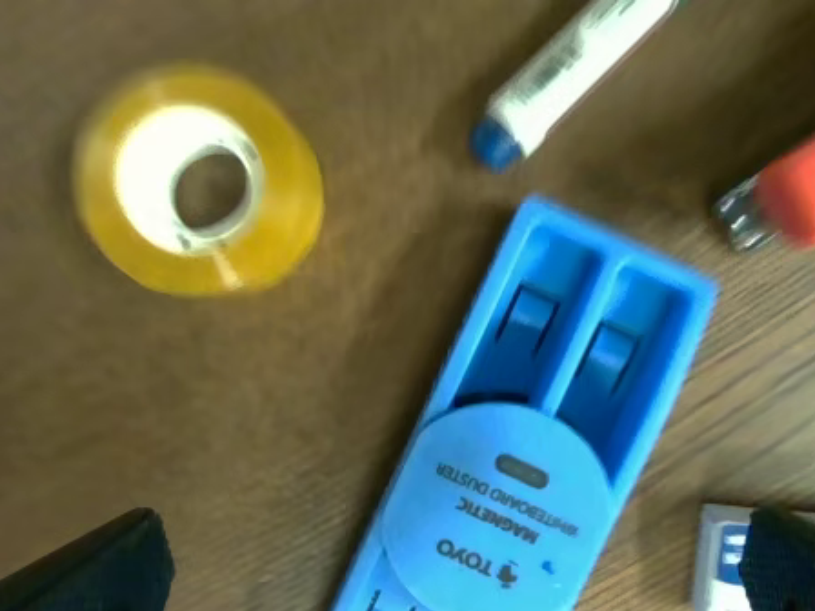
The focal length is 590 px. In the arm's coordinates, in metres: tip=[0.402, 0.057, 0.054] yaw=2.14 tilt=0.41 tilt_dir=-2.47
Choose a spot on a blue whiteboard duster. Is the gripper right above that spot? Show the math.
Blue whiteboard duster: pixel (535, 457)
Going straight down, the gripper lands at: (467, 466)
Error right in the image: about 0.015 m
Error up in the image: about 0.002 m
Image right, in the arm's axes = (cos(yaw), sin(yaw)) = (cos(2.14), sin(2.14)) = (-0.539, 0.842)
Image up, in the arm's axes = (-sin(yaw), cos(yaw)) = (-0.842, -0.539)
Move = error right * image right + error up * image up = 0.015 * (-0.539, 0.842) + 0.002 * (-0.842, -0.539) = (-0.010, 0.012) m
Goal = tip + move = (0.402, 0.057) + (-0.010, 0.012) = (0.392, 0.069) m
Length of the move = sqrt((-0.010)^2 + 0.012^2) = 0.016 m
Lined up (within 0.02 m)? 0.016 < 0.02, so yes
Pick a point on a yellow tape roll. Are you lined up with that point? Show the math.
Yellow tape roll: pixel (199, 182)
Going straight down, the gripper lands at: (467, 466)
Error right in the image: about -0.074 m
Error up in the image: about 0.070 m
Image right, in the arm's axes = (cos(yaw), sin(yaw)) = (cos(2.14), sin(2.14)) = (-0.539, 0.842)
Image up, in the arm's axes = (-sin(yaw), cos(yaw)) = (-0.842, -0.539)
Move = error right * image right + error up * image up = -0.074 * (-0.539, 0.842) + 0.070 * (-0.842, -0.539) = (-0.019, -0.100) m
Goal = tip + move = (0.402, 0.057) + (-0.019, -0.100) = (0.383, -0.043) m
Length of the move = sqrt((-0.019)^2 + (-0.100)^2) = 0.102 m
Lined up (within 0.02 m)? 0.102 >= 0.02, so no
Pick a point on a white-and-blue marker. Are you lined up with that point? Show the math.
White-and-blue marker: pixel (581, 64)
Going straight down, the gripper lands at: (467, 466)
Error right in the image: about 0.026 m
Error up in the image: about 0.095 m
Image right, in the arm's axes = (cos(yaw), sin(yaw)) = (cos(2.14), sin(2.14)) = (-0.539, 0.842)
Image up, in the arm's axes = (-sin(yaw), cos(yaw)) = (-0.842, -0.539)
Move = error right * image right + error up * image up = 0.026 * (-0.539, 0.842) + 0.095 * (-0.842, -0.539) = (-0.094, -0.029) m
Goal = tip + move = (0.402, 0.057) + (-0.094, -0.029) = (0.308, 0.028) m
Length of the move = sqrt((-0.094)^2 + (-0.029)^2) = 0.098 m
Lined up (within 0.02 m)? 0.098 >= 0.02, so no
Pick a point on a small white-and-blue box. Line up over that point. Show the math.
Small white-and-blue box: pixel (726, 597)
Going straight down, the gripper lands at: (467, 466)
Error right in the image: about 0.066 m
Error up in the image: about -0.036 m
Image right, in the arm's axes = (cos(yaw), sin(yaw)) = (cos(2.14), sin(2.14)) = (-0.539, 0.842)
Image up, in the arm's axes = (-sin(yaw), cos(yaw)) = (-0.842, -0.539)
Move = error right * image right + error up * image up = 0.066 * (-0.539, 0.842) + (-0.036) * (-0.842, -0.539) = (-0.005, 0.075) m
Goal = tip + move = (0.402, 0.057) + (-0.005, 0.075) = (0.397, 0.132) m
Length of the move = sqrt((-0.005)^2 + 0.075^2) = 0.075 m
Lined up already (within 0.02 m)? 0.075 >= 0.02, so no
